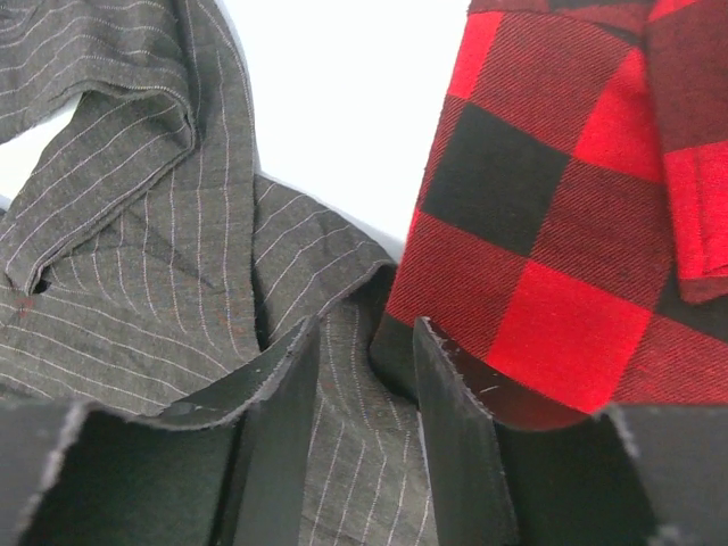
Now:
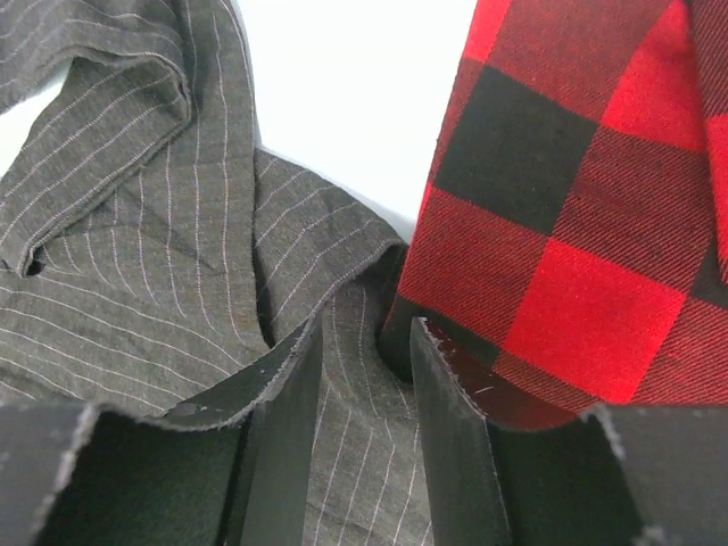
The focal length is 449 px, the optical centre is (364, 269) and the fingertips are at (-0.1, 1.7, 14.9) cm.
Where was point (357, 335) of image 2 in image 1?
[350, 350]
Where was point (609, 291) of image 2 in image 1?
[582, 309]
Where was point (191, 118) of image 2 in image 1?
[195, 146]
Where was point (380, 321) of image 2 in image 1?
[371, 337]
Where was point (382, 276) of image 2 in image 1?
[374, 295]
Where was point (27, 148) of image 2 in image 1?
[38, 173]
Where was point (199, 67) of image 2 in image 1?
[203, 98]
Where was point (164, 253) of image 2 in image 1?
[167, 272]
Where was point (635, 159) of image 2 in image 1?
[603, 189]
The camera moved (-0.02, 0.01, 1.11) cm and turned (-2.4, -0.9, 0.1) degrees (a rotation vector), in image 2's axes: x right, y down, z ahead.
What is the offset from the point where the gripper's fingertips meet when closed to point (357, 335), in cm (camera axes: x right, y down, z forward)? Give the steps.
Same point in image 1: (350, 350)
Lens distortion: small
Corrected for the turn = (350, 350) rotated by (2.4, 0.9, -0.1) degrees = (357, 331)
Disparity in y = 331 − 335 = -4 px, too small to triangulate
Estimated depth ≈ 17.2 cm
Right of the camera = (x − centre x) × depth / focal length = (357 − 364) × 17.2 / 449 = -0.3 cm
Down from the camera = (y − centre y) × depth / focal length = (335 − 269) × 17.2 / 449 = 2.5 cm
From the fingertips = (right, down, depth) − fingertips = (-0.3, 2.5, 17.2) − (-0.1, 1.7, 14.9) = (-0.2, 0.8, 2.3) cm
Between the fingers? no
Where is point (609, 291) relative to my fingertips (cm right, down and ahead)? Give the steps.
Same point in image 1: (582, 309)
Lens distortion: small
Corrected for the turn = (582, 309) rotated by (2.4, 0.9, -0.1) degrees = (590, 290)
Disparity in x = 590 − 609 = -19 px
Pixels from centre = 590 − 364 = 226 px
Depth = (focal length × move right − pixels from centre × move ahead) / disparity = (449 × (-0.02) − 226 × 1.11) / (-19) = (-8.98 − 250.86) / (-19) = -259.84 / (-19) = 13.7 cm
Right of the camera = (x − centre x) × depth / focal length = (609 − 364) × 13.7 / 449 = 7.5 cm
Down from the camera = (y − centre y) × depth / focal length = (291 − 269) × 13.7 / 449 = 0.7 cm
From the fingertips = (right, down, depth) − fingertips = (7.5, 0.7, 13.7) − (-0.1, 1.7, 14.9) = (7.6, -1.0, -1.2) cm
Between the fingers? no
